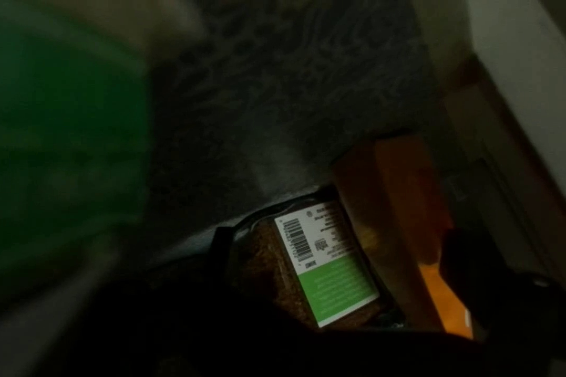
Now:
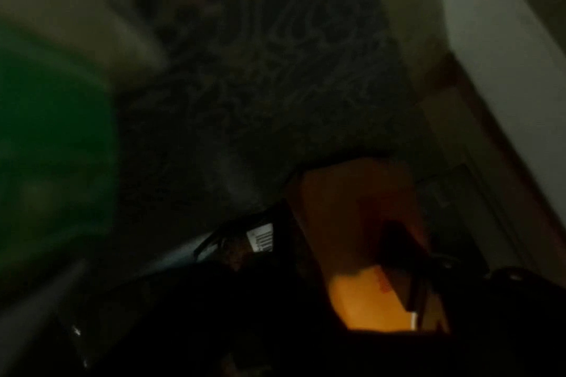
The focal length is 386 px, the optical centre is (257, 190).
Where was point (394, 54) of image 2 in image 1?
[424, 57]
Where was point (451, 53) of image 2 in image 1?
[475, 55]
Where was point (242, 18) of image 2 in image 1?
[304, 32]
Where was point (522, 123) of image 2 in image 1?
[539, 119]
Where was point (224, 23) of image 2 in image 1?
[289, 36]
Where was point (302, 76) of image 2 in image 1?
[343, 77]
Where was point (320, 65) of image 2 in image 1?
[359, 67]
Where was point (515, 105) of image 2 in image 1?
[533, 103]
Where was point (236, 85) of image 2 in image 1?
[289, 85]
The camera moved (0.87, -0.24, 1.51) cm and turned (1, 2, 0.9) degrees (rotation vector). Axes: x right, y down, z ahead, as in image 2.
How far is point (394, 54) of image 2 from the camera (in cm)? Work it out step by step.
Match in image 1: (424, 57)
Lens distortion: small
Corrected for the turn = (424, 57) rotated by (-1, -2, -0.9) degrees = (405, 64)
Disparity in x = 405 - 394 = 11 px
Pixels from centre = 405 - 257 = 148 px
Depth = (focal length * move right - pixels from centre * move ahead) / disparity = (386 * 0.87 - 148 * 1.51) / 11 = (335.82 - 223.48) / 11 = 112.34 / 11 = 10.2 cm
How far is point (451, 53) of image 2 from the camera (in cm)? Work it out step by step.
Match in image 1: (475, 55)
Lens distortion: small
Corrected for the turn = (475, 55) rotated by (-1, -2, -0.9) degrees = (454, 62)
Disparity in y = 62 - 53 = 9 px, too small to triangulate
Depth by eye: about 11.9 cm
